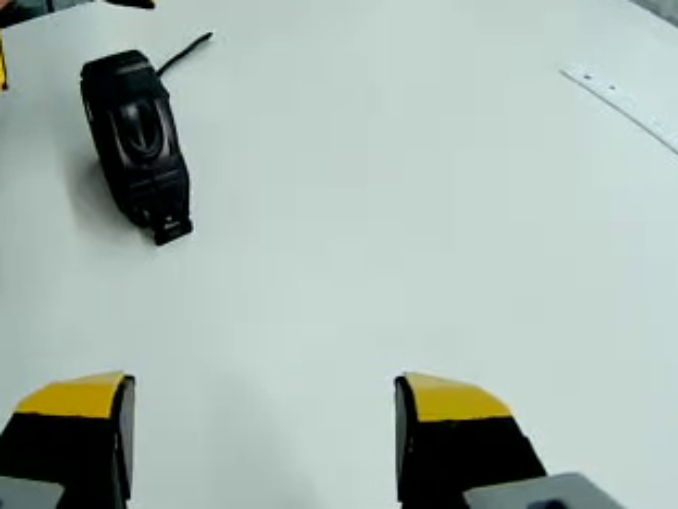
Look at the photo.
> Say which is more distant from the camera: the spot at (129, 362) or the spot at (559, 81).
The spot at (559, 81)
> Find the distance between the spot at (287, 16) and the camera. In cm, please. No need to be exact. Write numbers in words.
Forty-seven centimetres
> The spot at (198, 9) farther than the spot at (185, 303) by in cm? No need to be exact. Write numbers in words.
Twenty-five centimetres
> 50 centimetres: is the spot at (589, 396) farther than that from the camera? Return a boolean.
False
